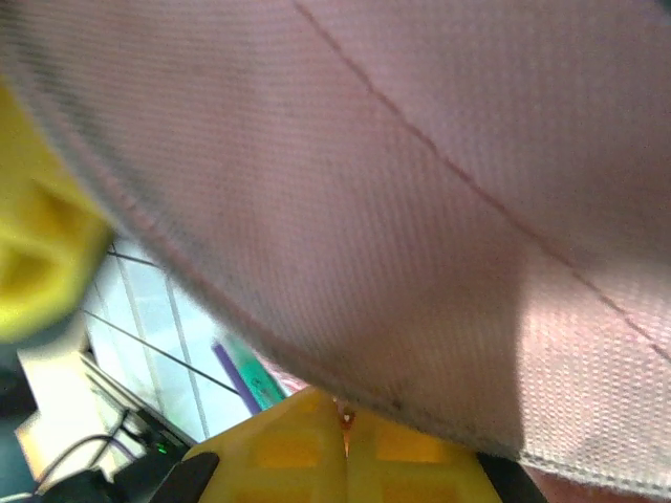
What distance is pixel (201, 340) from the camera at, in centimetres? 35.0 cm.
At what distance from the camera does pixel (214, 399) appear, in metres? 0.371 m.
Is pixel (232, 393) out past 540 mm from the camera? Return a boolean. False
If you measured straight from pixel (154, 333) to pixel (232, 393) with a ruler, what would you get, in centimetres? 13.2 cm.
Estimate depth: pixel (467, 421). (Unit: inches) 2.9 in.
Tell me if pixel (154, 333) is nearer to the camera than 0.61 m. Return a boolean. True
